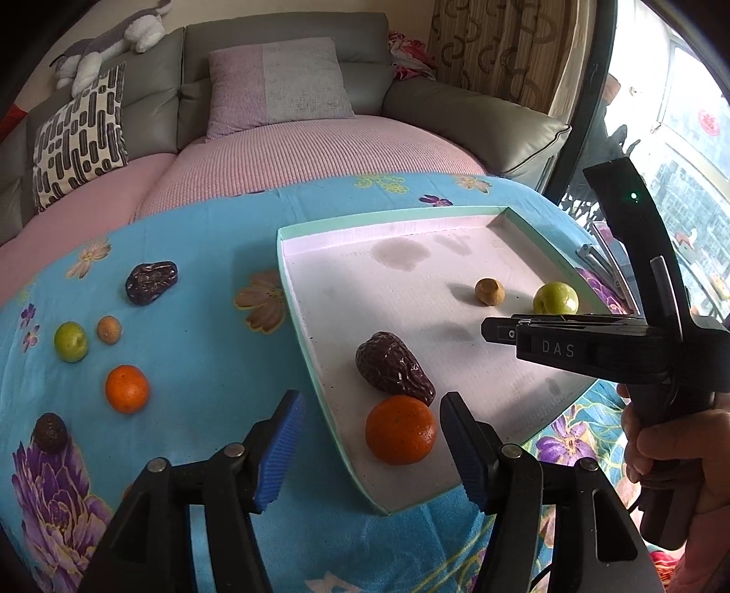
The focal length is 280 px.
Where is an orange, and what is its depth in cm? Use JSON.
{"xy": [401, 425], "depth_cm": 13.2}
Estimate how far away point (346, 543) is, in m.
0.117
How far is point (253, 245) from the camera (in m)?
0.259
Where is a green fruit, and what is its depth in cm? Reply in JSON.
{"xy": [556, 297], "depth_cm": 20.5}
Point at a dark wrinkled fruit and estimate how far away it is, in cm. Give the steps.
Location: (383, 361)
Opposite edges: (377, 388), (415, 358)
Size in pixels = √((415 - 377)² + (388 - 358)²) = 48 px
Physical size ≈ 2.9 cm
Depth = focal length × physical size / size in pixels = 280 × 2.9 / 48 = 16.9 cm
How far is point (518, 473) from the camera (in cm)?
6.1
